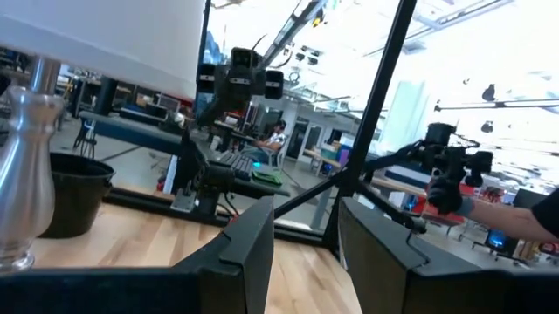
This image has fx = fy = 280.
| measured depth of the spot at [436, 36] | 164.8 in. |
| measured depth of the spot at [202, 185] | 27.9 in. |
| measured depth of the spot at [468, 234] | 200.3 in. |
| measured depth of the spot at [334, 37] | 196.4 in. |
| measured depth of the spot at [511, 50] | 156.4 in. |
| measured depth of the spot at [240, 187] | 43.9 in. |
